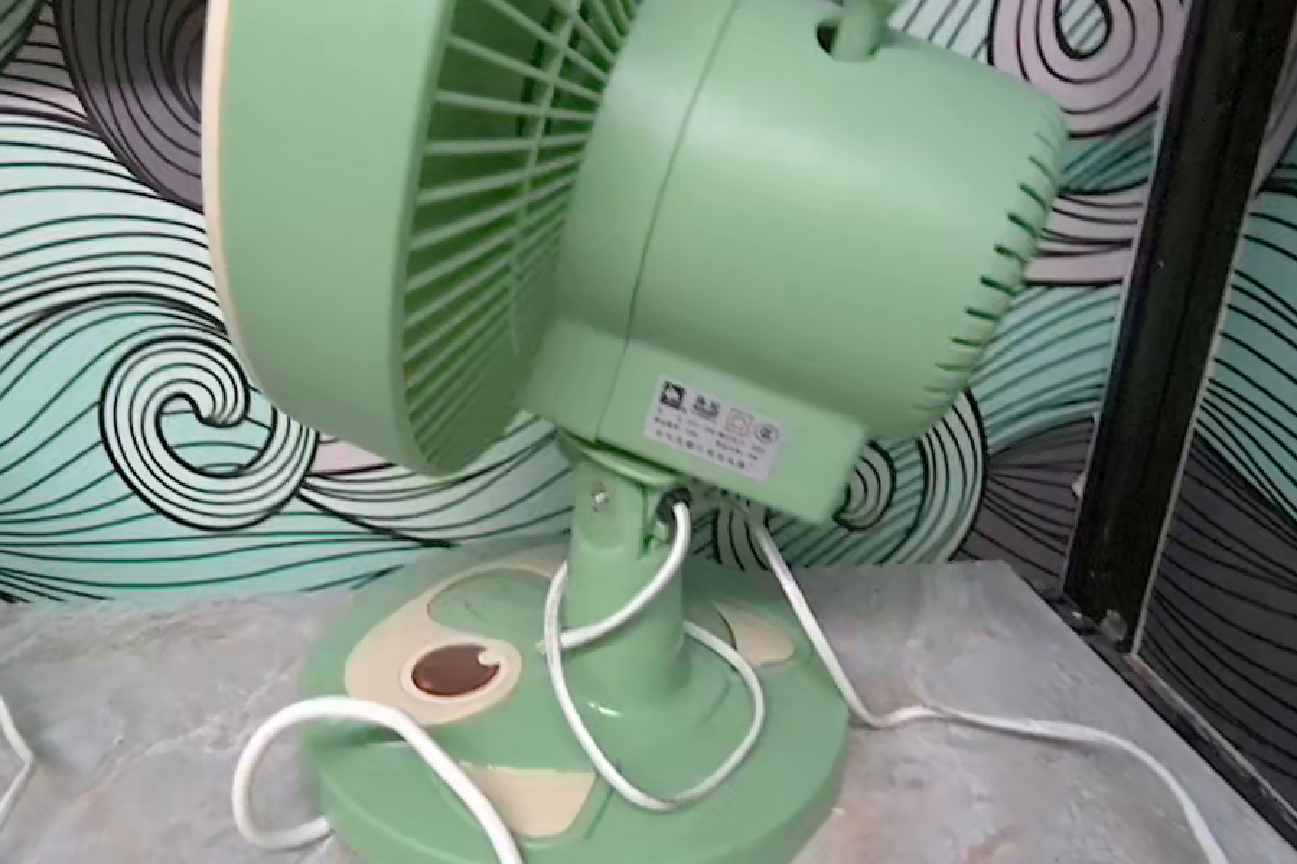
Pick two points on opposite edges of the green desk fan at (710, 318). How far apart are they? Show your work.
Real size ≈ 19.4 cm
Opposite edges: (227, 318), (997, 318)
Size in the image = 997 - 227 = 770 px
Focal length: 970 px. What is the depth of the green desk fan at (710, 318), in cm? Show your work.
Depth = focal length × real size / size in the image = 970 × 19.4 / 770 = 24.4 cm
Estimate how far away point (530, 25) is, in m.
0.21
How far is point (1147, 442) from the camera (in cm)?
49.6
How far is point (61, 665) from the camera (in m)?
0.49
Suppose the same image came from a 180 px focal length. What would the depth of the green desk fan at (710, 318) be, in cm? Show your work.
Depth = focal length × real size / size in the image = 180 × 19.4 / 770 = 4.5 cm
